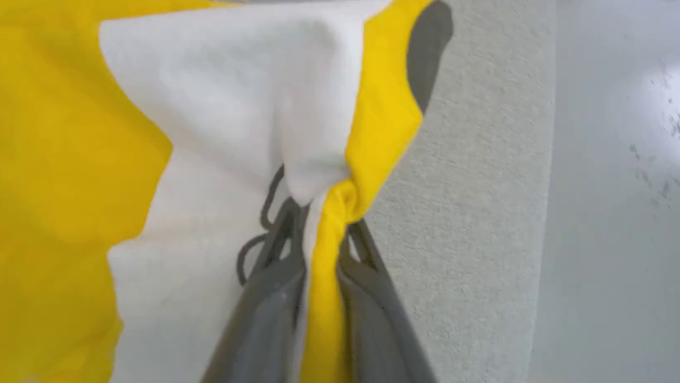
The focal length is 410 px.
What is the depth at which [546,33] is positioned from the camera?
0.295 metres

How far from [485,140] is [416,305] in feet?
0.366

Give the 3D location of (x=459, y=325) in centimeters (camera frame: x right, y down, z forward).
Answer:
(7.1, 7.9, 25.2)

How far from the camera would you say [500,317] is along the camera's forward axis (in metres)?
0.257

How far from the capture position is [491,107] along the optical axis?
268mm

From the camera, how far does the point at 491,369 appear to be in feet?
0.816

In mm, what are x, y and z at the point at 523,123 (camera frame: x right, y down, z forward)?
(119, -45, 271)

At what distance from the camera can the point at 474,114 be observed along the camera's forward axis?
265 mm

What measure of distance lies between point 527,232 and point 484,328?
6.5 centimetres

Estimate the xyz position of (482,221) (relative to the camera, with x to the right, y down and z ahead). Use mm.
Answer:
(87, 19, 261)

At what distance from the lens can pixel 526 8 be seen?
0.287m

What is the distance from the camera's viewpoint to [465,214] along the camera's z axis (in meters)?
0.260

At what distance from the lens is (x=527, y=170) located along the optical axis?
0.267 metres

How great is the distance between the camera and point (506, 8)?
0.906 ft
